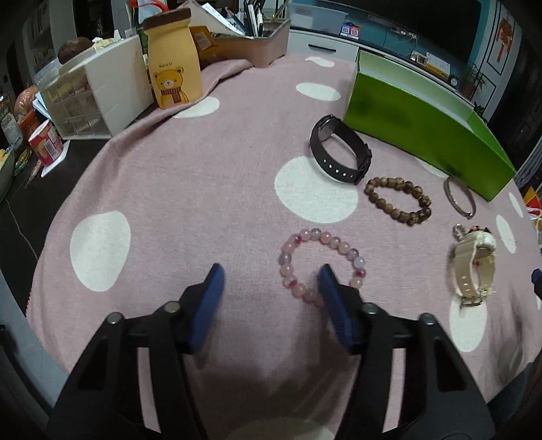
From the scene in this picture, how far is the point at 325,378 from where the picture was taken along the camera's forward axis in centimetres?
9.2

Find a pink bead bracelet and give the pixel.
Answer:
[321, 266]

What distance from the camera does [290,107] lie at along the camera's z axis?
0.241 meters

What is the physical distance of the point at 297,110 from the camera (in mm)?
237

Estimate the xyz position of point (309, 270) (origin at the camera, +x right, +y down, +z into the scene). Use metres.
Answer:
(0.025, 0.037, 0.131)

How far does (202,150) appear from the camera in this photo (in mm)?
186

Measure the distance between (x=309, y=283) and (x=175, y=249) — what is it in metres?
0.092

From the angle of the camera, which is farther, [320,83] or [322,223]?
[320,83]

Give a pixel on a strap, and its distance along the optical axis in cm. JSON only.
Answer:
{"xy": [340, 155], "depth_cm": 19.5}

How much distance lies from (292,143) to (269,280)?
0.135 m

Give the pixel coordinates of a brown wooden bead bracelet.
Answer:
(398,200)

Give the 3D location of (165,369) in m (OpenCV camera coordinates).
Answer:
(-0.033, 0.048, 0.045)

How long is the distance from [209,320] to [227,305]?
0.099 ft

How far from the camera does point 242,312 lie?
11.3cm

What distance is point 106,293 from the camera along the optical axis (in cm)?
10.6

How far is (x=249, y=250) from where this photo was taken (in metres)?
0.136

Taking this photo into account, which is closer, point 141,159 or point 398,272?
point 398,272

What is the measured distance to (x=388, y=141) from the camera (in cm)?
21.6

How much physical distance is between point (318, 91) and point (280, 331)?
320 millimetres
